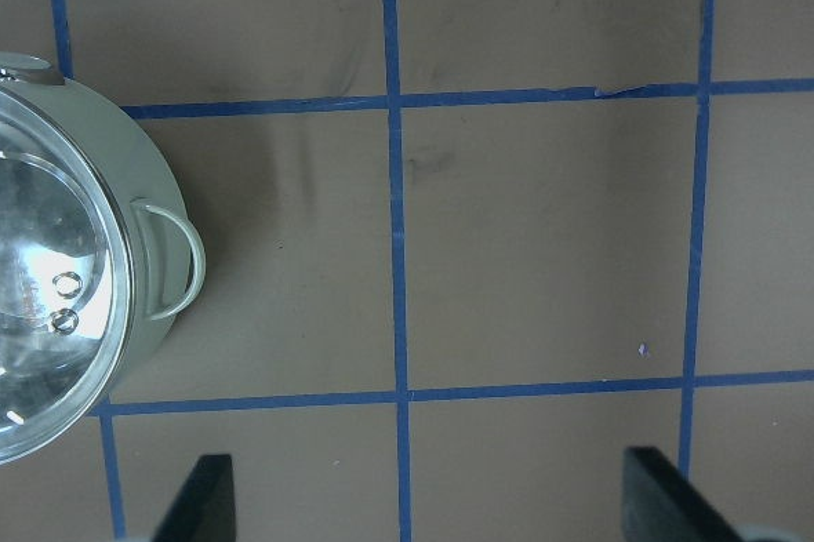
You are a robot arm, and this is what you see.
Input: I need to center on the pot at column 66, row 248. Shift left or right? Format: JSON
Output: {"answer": "left"}
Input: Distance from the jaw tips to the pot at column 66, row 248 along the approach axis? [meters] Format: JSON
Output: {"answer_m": 0.282}
